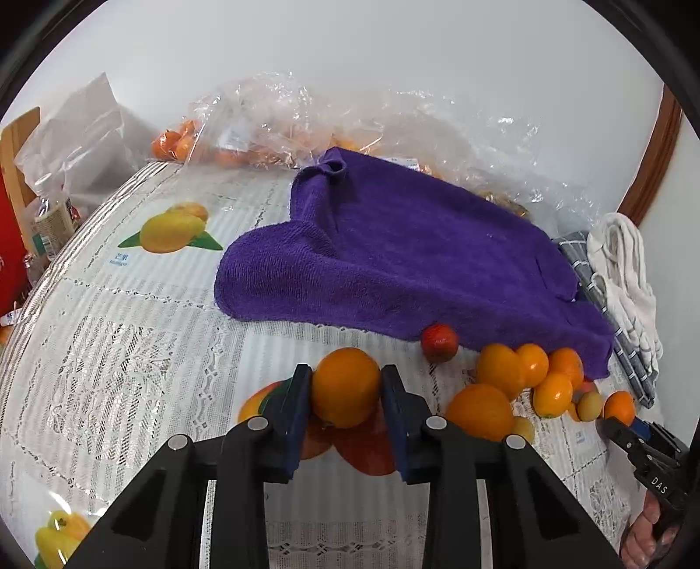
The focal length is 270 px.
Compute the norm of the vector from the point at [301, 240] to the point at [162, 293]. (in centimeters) 9.2 cm
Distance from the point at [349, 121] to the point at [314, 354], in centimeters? 29.8 cm
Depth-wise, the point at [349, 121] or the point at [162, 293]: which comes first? the point at [162, 293]
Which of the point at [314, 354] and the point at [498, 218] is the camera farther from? the point at [498, 218]
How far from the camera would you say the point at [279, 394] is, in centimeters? 9.4 cm
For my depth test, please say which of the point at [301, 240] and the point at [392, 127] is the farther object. the point at [392, 127]
